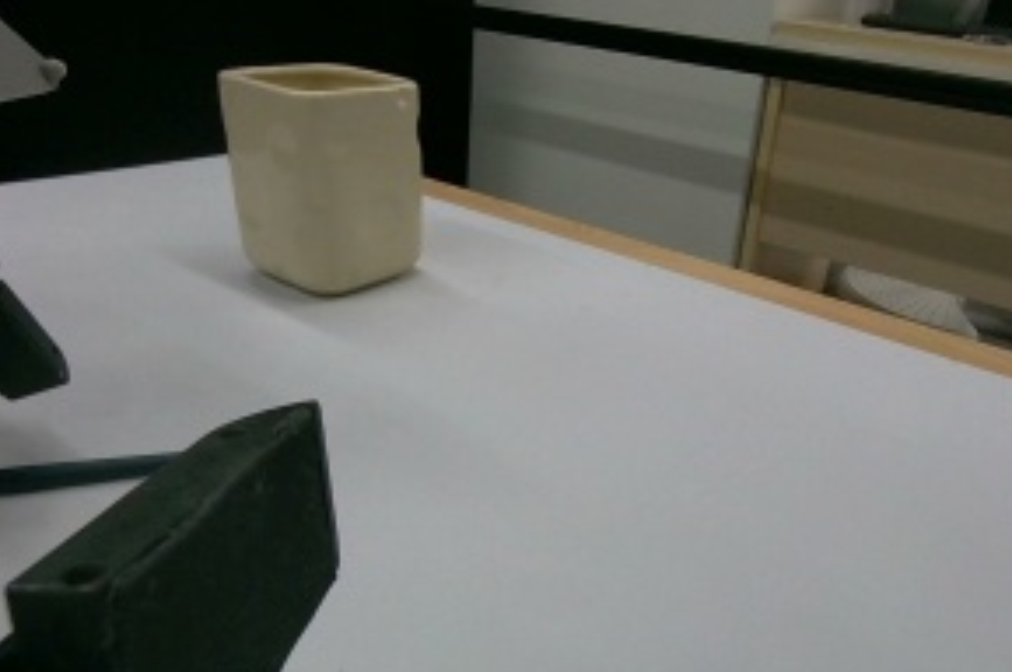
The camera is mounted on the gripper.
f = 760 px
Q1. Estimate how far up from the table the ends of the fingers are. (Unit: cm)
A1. 11.0

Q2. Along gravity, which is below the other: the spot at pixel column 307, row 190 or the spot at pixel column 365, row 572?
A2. spot at pixel column 365, row 572

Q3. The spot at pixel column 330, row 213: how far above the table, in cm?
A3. 5.0

